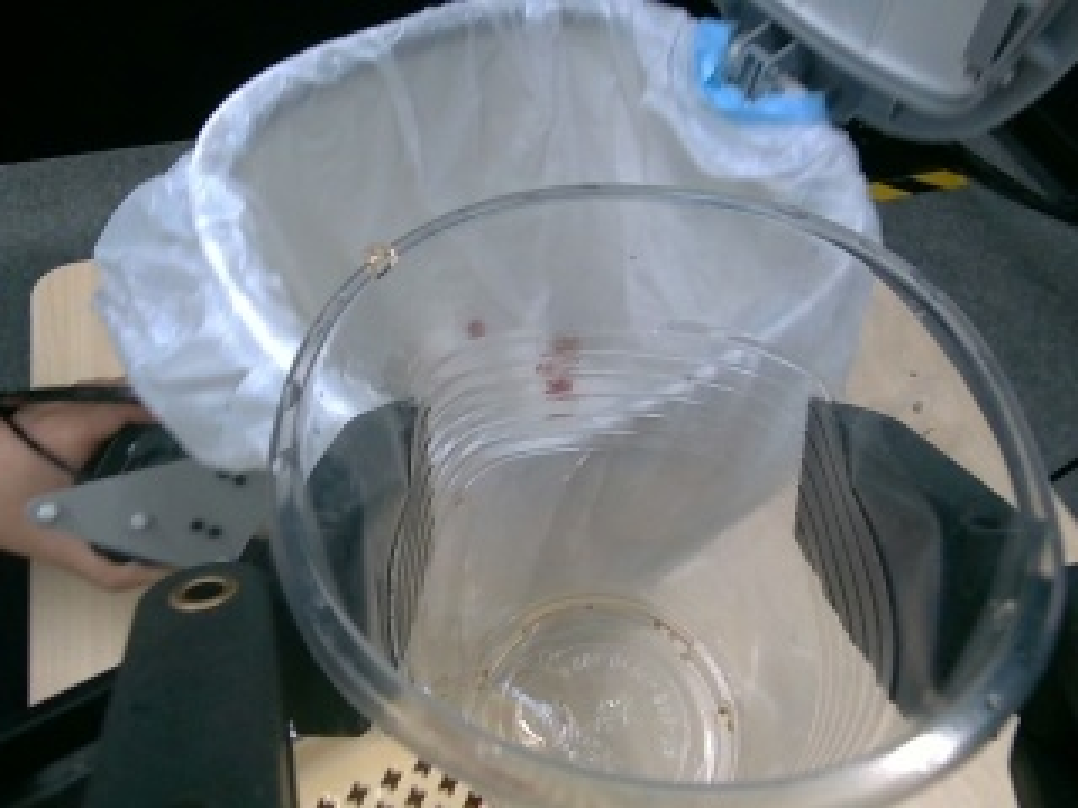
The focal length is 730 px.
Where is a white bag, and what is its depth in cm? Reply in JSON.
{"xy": [486, 99], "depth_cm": 31.3}
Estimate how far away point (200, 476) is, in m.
0.274
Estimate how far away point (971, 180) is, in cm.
156.8
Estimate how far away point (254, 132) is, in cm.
24.8
